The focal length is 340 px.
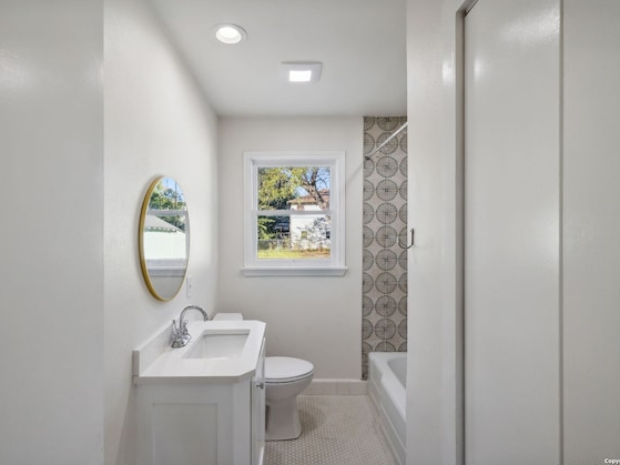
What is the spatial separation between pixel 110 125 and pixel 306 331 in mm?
2341

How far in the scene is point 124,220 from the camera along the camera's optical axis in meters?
1.30

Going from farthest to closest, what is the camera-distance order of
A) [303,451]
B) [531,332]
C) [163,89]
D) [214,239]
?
[214,239]
[303,451]
[163,89]
[531,332]

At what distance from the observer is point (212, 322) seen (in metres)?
2.18

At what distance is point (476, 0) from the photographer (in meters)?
0.95

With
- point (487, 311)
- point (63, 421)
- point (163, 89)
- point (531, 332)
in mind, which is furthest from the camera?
point (163, 89)

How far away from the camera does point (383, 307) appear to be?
3.06 metres

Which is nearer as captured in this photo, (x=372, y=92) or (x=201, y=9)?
(x=201, y=9)

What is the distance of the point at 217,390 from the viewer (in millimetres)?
1361

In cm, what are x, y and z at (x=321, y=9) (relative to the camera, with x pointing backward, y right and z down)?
(-160, 5, -105)

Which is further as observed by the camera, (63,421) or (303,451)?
(303,451)

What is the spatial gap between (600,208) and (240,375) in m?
1.25

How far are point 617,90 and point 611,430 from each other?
514 millimetres

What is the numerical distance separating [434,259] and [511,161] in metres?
0.46

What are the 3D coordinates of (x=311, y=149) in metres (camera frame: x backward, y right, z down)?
(-3.03, 0.01, -0.74)

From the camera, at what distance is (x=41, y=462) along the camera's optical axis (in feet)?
1.62

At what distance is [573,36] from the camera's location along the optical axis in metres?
0.61

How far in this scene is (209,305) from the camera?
8.48ft

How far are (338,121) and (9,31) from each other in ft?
9.13

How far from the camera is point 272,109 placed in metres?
2.83

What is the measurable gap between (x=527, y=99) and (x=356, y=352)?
2674mm

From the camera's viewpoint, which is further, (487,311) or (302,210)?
(302,210)

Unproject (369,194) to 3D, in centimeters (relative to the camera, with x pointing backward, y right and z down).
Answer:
(-305, 53, -34)
